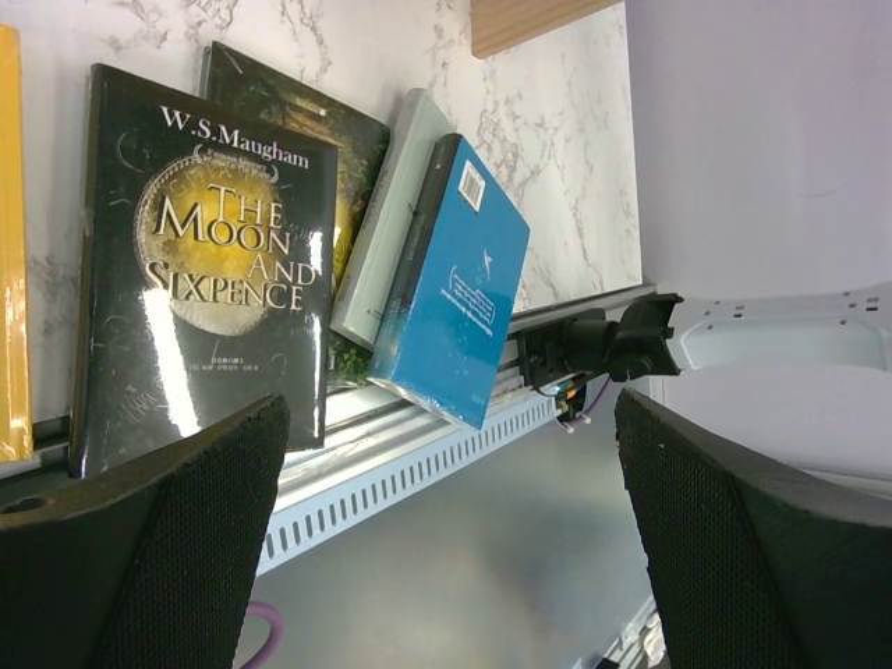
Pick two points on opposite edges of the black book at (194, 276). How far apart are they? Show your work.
Real span ≈ 14.8 cm
Endpoints: (82, 270), (330, 285)
Span in pixels = √((330 - 82)² + (285 - 270)²) = 248 px
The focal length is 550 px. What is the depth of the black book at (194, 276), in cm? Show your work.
Distance = focal length × real span / span in pixels = 550 × 14.8 / 248 = 32.8 cm
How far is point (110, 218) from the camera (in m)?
0.286
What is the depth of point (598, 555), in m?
0.758
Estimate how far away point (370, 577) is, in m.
0.456
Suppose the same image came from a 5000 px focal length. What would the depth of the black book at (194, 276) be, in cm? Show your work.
Distance = focal length × real span / span in pixels = 5000 × 14.8 / 248 = 298.4 cm
